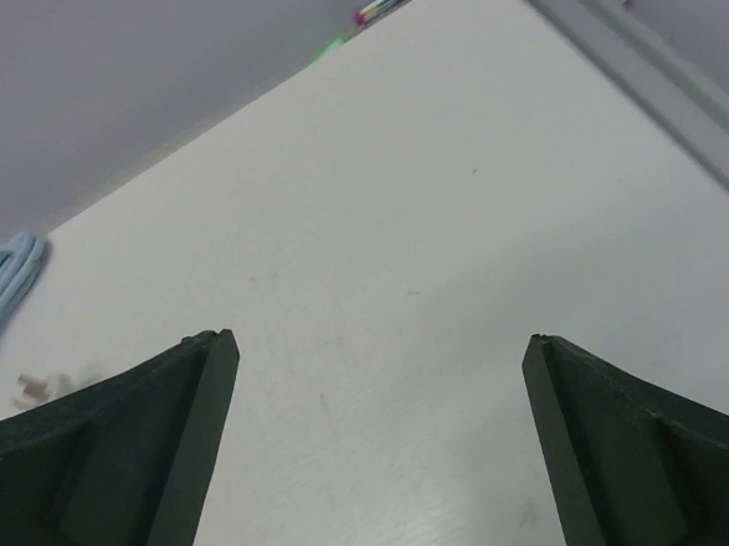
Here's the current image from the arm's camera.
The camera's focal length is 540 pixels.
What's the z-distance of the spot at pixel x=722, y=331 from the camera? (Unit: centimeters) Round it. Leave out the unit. 26
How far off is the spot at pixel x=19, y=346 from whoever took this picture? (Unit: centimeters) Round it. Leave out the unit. 45
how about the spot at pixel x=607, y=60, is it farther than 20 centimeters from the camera yes
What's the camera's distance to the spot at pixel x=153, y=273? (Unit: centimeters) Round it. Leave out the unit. 43
